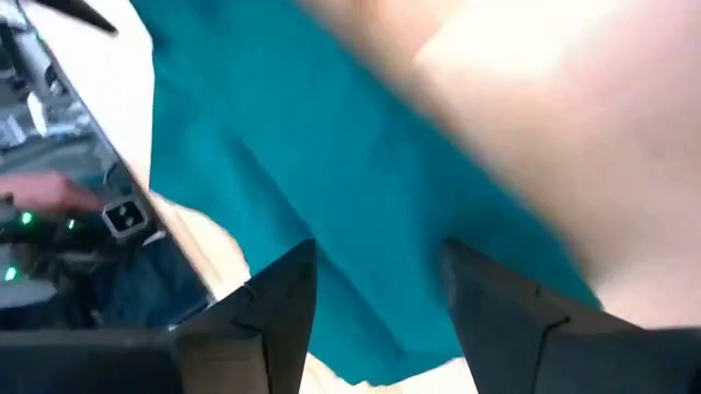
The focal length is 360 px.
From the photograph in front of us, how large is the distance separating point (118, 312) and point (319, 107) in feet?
1.875

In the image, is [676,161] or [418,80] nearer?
[676,161]

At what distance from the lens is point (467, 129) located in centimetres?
12.0

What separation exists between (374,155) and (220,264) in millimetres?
304

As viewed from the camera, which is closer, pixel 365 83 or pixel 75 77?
pixel 365 83

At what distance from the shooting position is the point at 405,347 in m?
0.194

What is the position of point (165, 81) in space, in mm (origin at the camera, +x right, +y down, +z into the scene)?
(-113, -71, 220)

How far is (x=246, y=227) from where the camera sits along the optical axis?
0.245 meters

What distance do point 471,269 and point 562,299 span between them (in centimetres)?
2.0

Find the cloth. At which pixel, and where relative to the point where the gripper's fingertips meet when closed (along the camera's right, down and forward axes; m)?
[362,197], offset (-0.004, -0.018, 0.050)

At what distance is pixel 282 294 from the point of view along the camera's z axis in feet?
0.226

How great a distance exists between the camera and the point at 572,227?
11.1 cm

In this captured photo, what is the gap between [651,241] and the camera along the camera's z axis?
9.8 centimetres

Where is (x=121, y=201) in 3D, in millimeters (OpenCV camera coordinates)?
(-308, 9, 479)

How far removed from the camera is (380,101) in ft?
0.430

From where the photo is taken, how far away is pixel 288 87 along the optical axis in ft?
0.528

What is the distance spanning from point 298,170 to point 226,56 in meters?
0.067
